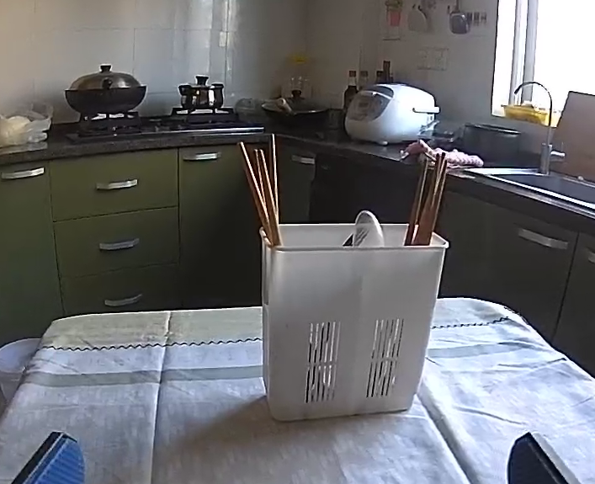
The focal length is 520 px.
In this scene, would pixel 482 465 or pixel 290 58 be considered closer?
pixel 482 465

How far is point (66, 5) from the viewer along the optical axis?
1.915 m

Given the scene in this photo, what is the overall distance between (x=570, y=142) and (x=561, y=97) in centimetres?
27.8

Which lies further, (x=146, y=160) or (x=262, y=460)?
(x=146, y=160)

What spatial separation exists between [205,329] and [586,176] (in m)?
1.308

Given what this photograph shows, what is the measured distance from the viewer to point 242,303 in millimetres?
2172

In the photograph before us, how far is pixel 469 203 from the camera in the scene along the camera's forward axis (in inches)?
48.30

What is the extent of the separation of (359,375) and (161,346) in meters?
0.233

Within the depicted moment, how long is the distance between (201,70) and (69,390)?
2.118 m

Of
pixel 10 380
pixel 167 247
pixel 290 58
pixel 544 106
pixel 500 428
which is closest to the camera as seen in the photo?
pixel 500 428

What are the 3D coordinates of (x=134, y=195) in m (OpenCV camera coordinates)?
(-0.581, -0.173, 1.790)

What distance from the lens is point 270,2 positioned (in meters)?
2.411

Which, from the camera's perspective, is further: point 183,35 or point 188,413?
point 183,35

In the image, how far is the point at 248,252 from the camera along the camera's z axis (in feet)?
6.918

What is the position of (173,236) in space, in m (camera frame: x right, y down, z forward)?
(-0.464, -0.023, 1.916)

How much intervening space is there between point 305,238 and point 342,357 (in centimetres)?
10.4

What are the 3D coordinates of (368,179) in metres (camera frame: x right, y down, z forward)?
(0.212, -0.189, 1.547)

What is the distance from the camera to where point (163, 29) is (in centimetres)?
218.0

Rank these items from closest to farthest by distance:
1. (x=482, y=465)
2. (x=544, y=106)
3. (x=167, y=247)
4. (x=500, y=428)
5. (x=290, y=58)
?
(x=482, y=465)
(x=500, y=428)
(x=544, y=106)
(x=167, y=247)
(x=290, y=58)

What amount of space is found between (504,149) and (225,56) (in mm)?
1401

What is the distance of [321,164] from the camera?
175.3cm

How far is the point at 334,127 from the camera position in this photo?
2149 millimetres

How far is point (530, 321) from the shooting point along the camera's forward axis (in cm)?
110.0
